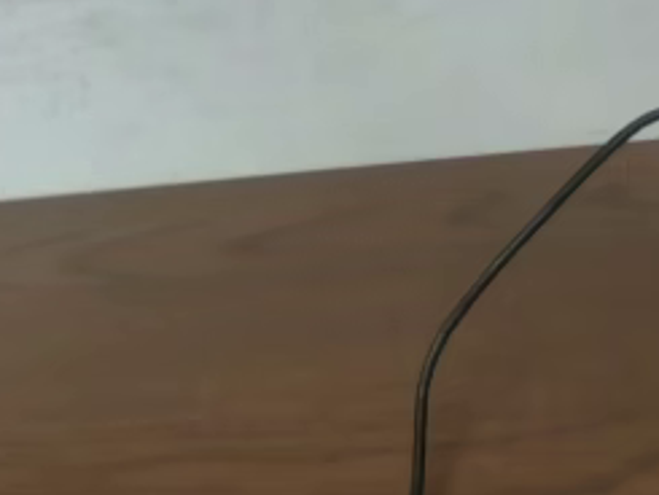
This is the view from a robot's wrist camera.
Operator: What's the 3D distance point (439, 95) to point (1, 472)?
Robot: 14.3 in
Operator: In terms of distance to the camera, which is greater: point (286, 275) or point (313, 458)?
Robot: point (286, 275)
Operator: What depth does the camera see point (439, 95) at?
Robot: 23.7 in
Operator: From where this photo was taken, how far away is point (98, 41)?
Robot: 23.9 in
